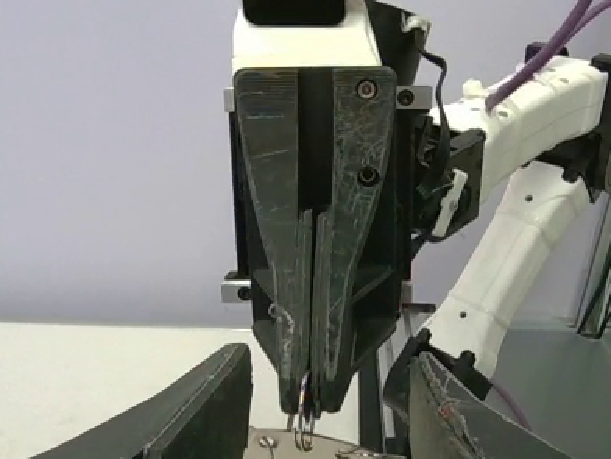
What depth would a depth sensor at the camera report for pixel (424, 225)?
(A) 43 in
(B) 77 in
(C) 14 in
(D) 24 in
C
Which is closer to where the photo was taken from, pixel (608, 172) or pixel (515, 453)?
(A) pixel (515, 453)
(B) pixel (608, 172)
A
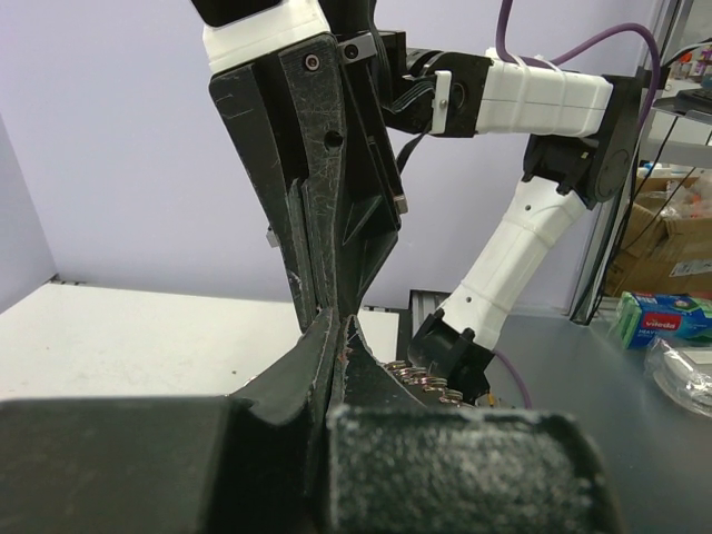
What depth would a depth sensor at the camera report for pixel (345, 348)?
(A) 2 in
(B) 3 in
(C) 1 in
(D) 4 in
D
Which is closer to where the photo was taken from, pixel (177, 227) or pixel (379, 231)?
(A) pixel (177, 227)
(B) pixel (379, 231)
B
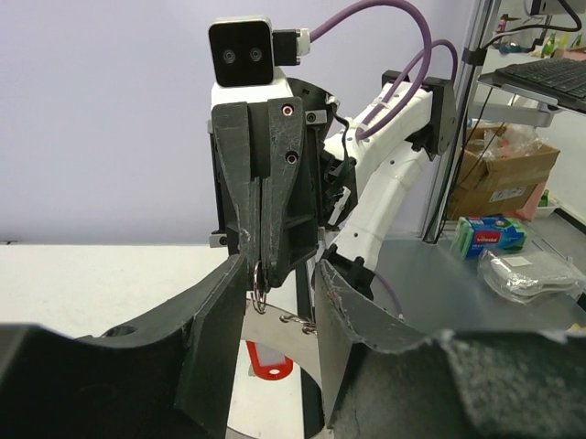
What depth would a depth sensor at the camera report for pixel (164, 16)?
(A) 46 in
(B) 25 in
B
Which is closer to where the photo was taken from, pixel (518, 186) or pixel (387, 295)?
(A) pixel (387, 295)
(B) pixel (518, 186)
A
